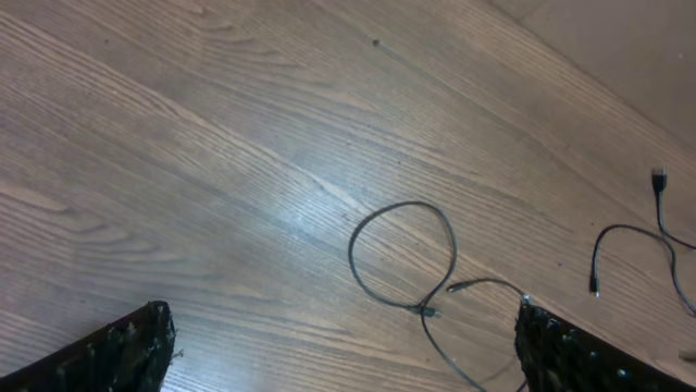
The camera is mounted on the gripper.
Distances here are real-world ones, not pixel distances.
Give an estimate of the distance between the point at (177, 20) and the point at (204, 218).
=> 9.7 in
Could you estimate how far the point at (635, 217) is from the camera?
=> About 23.9 in.
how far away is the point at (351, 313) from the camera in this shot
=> Roughly 18.4 in from the viewpoint.
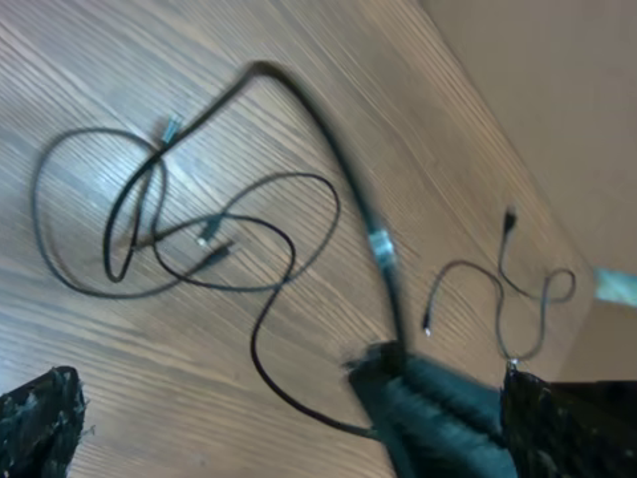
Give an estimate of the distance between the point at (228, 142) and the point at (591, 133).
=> 20.0 in
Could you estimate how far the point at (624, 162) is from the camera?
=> About 25.0 in.
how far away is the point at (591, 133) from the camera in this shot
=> Roughly 24.5 in from the viewpoint.
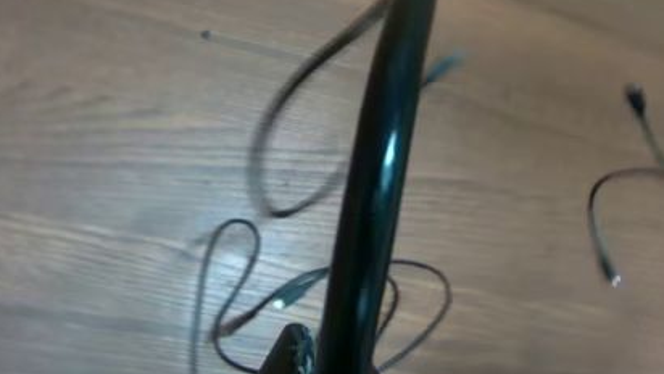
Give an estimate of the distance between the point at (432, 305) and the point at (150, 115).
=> 13.2 in
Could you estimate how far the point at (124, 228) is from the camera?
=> About 18.2 in.
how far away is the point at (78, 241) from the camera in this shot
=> Roughly 17.6 in from the viewpoint.
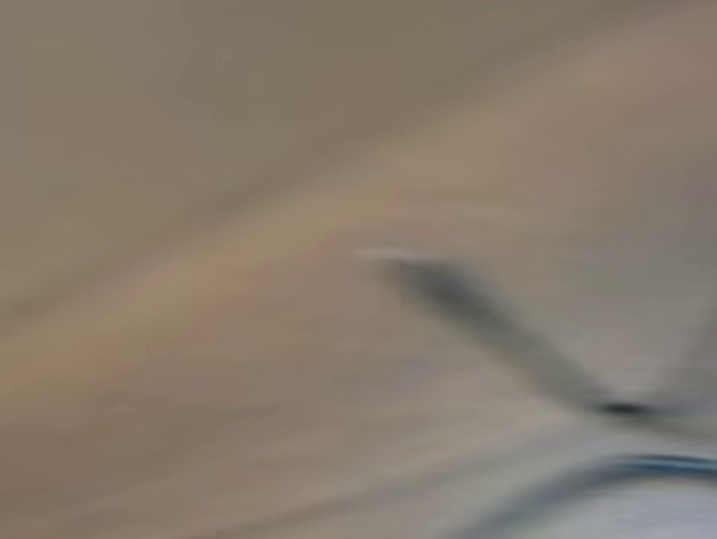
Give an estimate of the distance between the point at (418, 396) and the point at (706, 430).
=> 4.0 in
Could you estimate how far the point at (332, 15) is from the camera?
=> About 15.6 in.
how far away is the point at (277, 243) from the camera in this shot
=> Roughly 17.5 in from the viewpoint.
